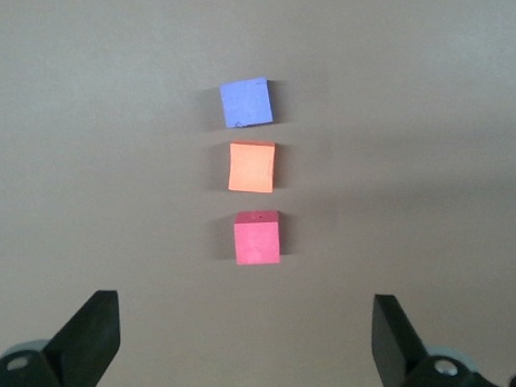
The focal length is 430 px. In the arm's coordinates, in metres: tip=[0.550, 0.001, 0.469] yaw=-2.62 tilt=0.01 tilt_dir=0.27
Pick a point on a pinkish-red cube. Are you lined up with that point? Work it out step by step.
Pinkish-red cube: pixel (256, 228)
Where the gripper would land: (268, 175)
Error right in the image ≈ -0.019 m
Error up in the image ≈ -0.072 m
Image right, in the arm's axes = (cos(yaw), sin(yaw)) = (cos(-2.62), sin(-2.62)) = (-0.867, -0.498)
Image up, in the arm's axes = (-sin(yaw), cos(yaw)) = (0.498, -0.867)
Move = error right × image right + error up × image up = -0.019 × (-0.867, -0.498) + (-0.072) × (0.498, -0.867) = (-0.019, 0.072) m
Goal = tip + move = (0.550, 0.001) + (-0.019, 0.072) = (0.531, 0.073) m
Length of the move = √((-0.019)² + 0.072²) = 0.074 m
Lined up (within 0.02 m)? 0.074 ≥ 0.02, so no
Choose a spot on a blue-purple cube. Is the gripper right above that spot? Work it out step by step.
Blue-purple cube: pixel (244, 98)
Where the gripper would land: (268, 175)
Error right in the image ≈ -0.029 m
Error up in the image ≈ 0.103 m
Image right, in the arm's axes = (cos(yaw), sin(yaw)) = (cos(-2.62), sin(-2.62)) = (-0.867, -0.498)
Image up, in the arm's axes = (-sin(yaw), cos(yaw)) = (0.498, -0.867)
Move = error right × image right + error up × image up = -0.029 × (-0.867, -0.498) + 0.103 × (0.498, -0.867) = (0.076, -0.075) m
Goal = tip + move = (0.550, 0.001) + (0.076, -0.075) = (0.626, -0.074) m
Length of the move = √(0.076² + (-0.075)²) = 0.107 m
Lined up (within 0.02 m)? 0.107 ≥ 0.02, so no
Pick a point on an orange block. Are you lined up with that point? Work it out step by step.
Orange block: pixel (251, 157)
Where the gripper would land: (268, 175)
Error right in the image ≈ -0.022 m
Error up in the image ≈ 0.025 m
Image right, in the arm's axes = (cos(yaw), sin(yaw)) = (cos(-2.62), sin(-2.62)) = (-0.867, -0.498)
Image up, in the arm's axes = (-sin(yaw), cos(yaw)) = (0.498, -0.867)
Move = error right × image right + error up × image up = -0.022 × (-0.867, -0.498) + 0.025 × (0.498, -0.867) = (0.032, -0.011) m
Goal = tip + move = (0.550, 0.001) + (0.032, -0.011) = (0.582, -0.010) m
Length of the move = √(0.032² + (-0.011)²) = 0.034 m
Lined up (within 0.02 m)? 0.034 ≥ 0.02, so no
